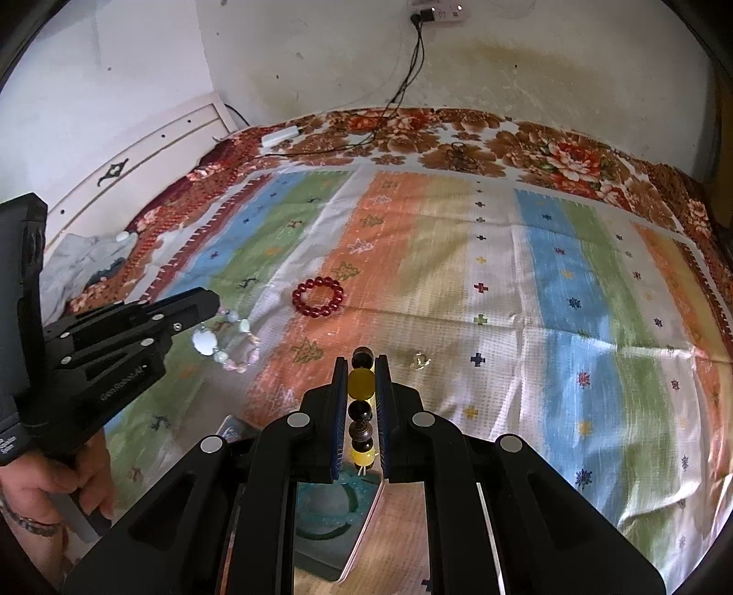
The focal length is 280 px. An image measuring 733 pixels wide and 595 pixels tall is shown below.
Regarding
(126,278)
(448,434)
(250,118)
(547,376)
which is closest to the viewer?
(448,434)

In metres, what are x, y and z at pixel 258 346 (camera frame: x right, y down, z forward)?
(-0.133, 0.058, 0.328)

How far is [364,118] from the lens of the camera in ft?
2.75

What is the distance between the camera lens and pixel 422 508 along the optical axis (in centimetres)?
18.9

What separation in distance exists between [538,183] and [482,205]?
23.5cm

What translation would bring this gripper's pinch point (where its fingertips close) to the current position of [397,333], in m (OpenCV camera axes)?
(0.036, 0.002, 0.195)

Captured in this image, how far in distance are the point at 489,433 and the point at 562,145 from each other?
84.2 cm

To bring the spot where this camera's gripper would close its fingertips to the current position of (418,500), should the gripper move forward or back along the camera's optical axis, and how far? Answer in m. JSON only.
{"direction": "forward", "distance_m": 0.067}

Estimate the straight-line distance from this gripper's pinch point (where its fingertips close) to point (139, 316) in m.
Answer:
0.14

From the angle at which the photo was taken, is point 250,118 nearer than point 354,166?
No

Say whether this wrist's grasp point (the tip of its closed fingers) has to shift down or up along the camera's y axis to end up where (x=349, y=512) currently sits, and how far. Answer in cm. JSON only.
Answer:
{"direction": "down", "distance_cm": 14.5}

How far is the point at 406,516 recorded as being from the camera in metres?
0.19

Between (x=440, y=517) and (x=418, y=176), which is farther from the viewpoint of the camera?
(x=418, y=176)

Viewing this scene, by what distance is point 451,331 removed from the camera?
1.028ft

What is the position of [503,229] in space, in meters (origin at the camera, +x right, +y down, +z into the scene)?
(0.238, -0.122, 0.435)

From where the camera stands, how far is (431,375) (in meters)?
0.28

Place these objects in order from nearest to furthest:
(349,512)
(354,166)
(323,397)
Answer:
(323,397) < (349,512) < (354,166)

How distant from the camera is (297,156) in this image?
2.522 feet

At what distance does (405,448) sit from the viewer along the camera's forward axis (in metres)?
0.07

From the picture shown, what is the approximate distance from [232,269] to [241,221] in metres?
0.17

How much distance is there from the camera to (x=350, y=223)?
0.49 metres

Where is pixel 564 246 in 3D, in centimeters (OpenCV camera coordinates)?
(34.6, -9.4, 39.4)

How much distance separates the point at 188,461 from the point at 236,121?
1410mm

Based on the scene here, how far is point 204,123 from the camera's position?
0.88m

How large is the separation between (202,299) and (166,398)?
227 mm

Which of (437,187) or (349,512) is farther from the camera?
(437,187)

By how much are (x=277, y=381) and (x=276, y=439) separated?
0.816 ft
